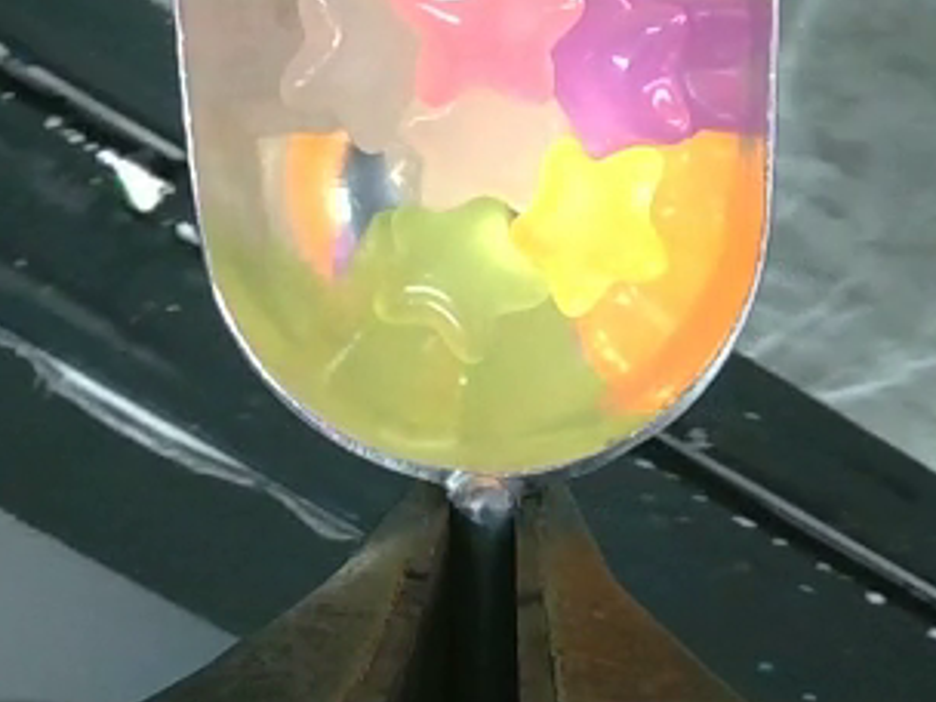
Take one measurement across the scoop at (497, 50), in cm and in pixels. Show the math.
Actual span ~ 5.9 cm
Opposite edges: (183, 50), (771, 50)
Apparent span = 771 - 183 = 588 px
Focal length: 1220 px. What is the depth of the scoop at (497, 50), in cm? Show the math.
Distance = focal length * actual span / apparent span = 1220 * 5.9 / 588 = 12.2 cm
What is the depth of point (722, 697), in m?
0.083
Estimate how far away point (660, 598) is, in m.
0.332
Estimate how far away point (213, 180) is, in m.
0.122
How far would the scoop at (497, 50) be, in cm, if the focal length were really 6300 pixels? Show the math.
Distance = focal length * actual span / apparent span = 6300 * 5.9 / 588 = 63.2 cm
